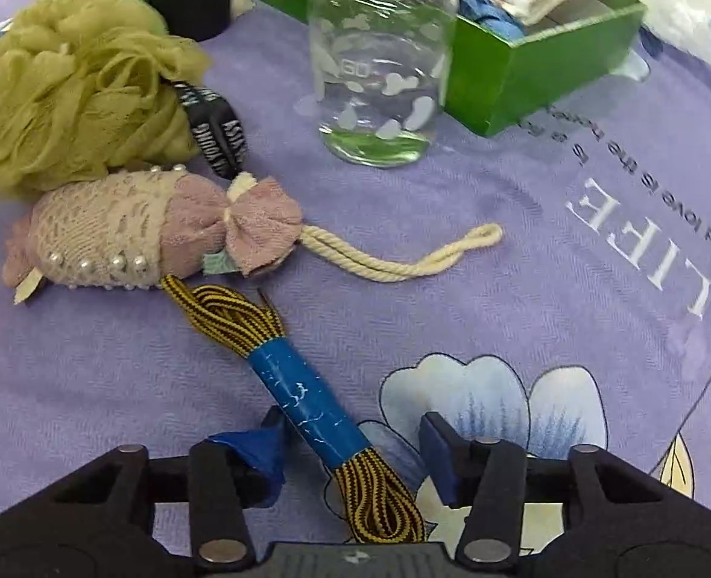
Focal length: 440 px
> What's the length of the vector from the pouf at (75, 85) to the green box at (538, 56)? Use mm.
approx 229 mm
> Could you estimate how far the black printed strap at (215, 128) is from the camera? Use mm.
It's about 172 mm away.
> Quick sanity check: the point at (140, 502) more than 30 mm out from the camera? Write 1 for yes and 0 for no.
1
> What's the distance to the pouf at (75, 85) from the camera position? Use mm.
I'd estimate 140 mm.
> So which is further, the point at (35, 426) or the green box at (538, 56)?
The green box at (538, 56), by depth.
> From where this photo was taken, how far away is the point at (123, 300)? Use mm.
171 mm.
